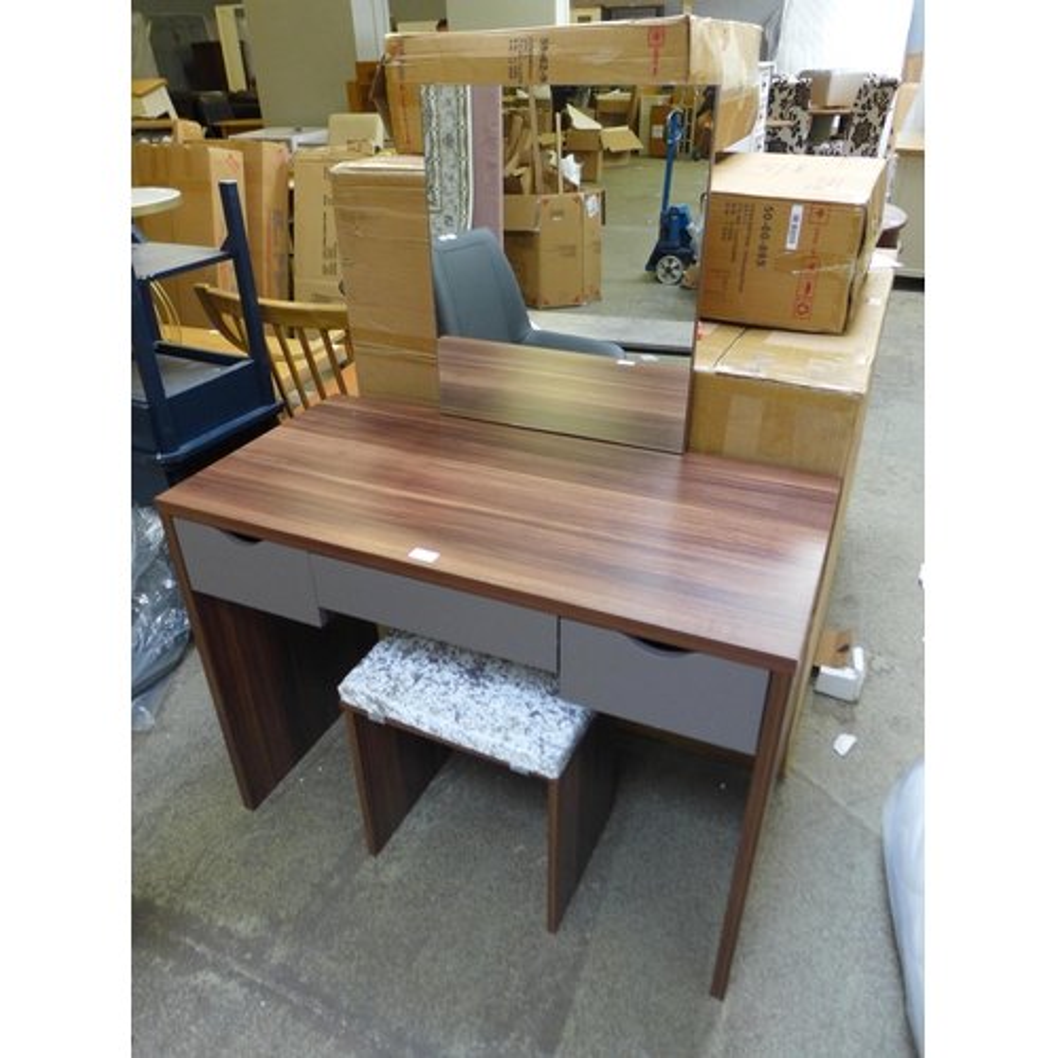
Next: the mirror at pixel (621, 284) or the cardboard box at pixel (794, 409), which is closer to the camera?
the cardboard box
In this image, is the mirror at pixel (621, 284) narrower than 1.1 m?
yes
